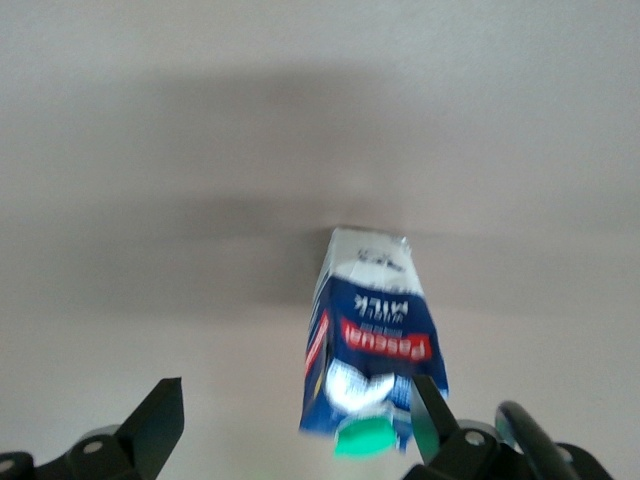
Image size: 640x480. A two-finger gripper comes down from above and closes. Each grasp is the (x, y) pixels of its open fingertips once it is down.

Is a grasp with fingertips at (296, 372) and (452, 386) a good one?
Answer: Yes

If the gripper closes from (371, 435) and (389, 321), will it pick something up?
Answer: Yes

